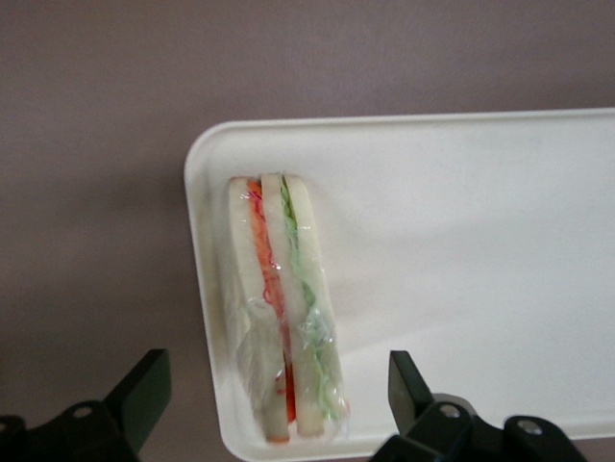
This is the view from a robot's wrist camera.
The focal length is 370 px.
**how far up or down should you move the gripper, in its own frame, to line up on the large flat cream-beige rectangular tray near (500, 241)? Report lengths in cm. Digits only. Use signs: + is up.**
3.2

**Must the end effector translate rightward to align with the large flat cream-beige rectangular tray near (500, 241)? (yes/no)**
Yes.

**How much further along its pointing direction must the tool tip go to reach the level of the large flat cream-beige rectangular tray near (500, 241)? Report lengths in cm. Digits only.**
10.4

